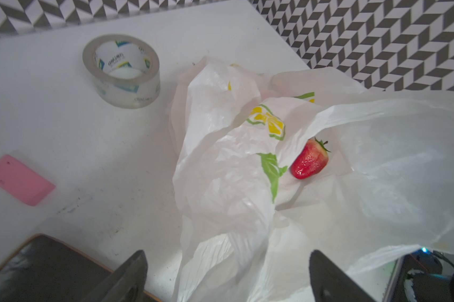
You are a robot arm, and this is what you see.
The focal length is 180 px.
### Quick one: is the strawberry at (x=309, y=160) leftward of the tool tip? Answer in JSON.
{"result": false}

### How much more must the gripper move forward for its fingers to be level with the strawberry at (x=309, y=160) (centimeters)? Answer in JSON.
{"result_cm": 21.1}

